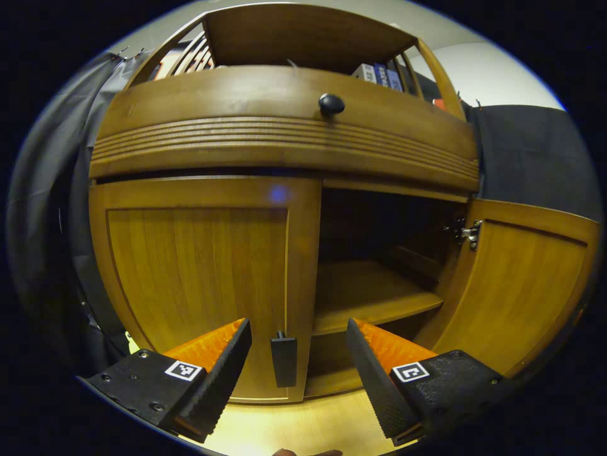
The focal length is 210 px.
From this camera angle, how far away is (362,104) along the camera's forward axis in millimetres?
179

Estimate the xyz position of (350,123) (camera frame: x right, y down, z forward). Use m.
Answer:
(0.049, -0.123, 0.180)

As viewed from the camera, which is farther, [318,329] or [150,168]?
[318,329]

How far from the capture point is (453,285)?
262 millimetres

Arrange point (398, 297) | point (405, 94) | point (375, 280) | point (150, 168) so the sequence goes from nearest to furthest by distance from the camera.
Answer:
point (150, 168) < point (405, 94) < point (398, 297) < point (375, 280)

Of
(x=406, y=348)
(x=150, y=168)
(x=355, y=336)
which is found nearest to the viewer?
(x=406, y=348)

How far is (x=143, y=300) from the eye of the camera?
0.596 feet

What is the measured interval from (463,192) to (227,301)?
0.36m

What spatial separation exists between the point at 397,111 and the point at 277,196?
18.7 cm

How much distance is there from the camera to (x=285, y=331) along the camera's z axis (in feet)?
0.75

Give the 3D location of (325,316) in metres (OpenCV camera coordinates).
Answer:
(0.033, 0.147, 0.270)

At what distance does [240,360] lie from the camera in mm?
103

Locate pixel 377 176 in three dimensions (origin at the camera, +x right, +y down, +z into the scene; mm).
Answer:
(80, -64, 203)

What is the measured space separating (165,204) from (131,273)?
113 millimetres

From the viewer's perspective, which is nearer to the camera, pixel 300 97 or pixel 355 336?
pixel 355 336

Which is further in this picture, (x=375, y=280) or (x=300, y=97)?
(x=375, y=280)

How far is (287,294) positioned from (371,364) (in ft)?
0.49

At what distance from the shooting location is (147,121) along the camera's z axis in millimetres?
134

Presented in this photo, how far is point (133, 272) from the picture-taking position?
171 mm

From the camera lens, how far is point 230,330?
120mm

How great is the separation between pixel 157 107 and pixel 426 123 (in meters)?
0.32

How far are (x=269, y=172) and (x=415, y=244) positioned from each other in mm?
350

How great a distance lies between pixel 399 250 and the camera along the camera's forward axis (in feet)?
1.42
